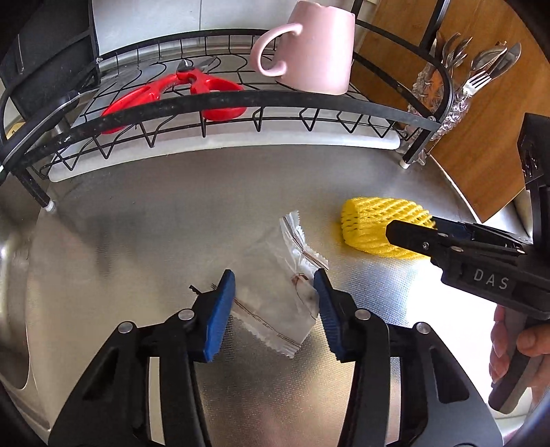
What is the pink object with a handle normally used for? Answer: It is a mug, normally used for drinking beverages such as coffee or tea.
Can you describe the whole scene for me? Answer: A gripper with blue-tipped fingers reaches over a metal kitchen counter toward a clear plastic packet. Behind it, a black wire rack holds a pink mug and a red-handled utensil, with forks and spoons in a clear holder to the right. A hand holds a black tool labelled DAS near a yellow textured sponge-like object.
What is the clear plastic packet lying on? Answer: On the metal counter.
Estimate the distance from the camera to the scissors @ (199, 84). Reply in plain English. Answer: The scissors @ (199, 84) lie at roughly 14.2 centimetres from the camera.
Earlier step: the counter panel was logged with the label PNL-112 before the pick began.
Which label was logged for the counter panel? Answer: The counter panel was logged with the label PNL-112.
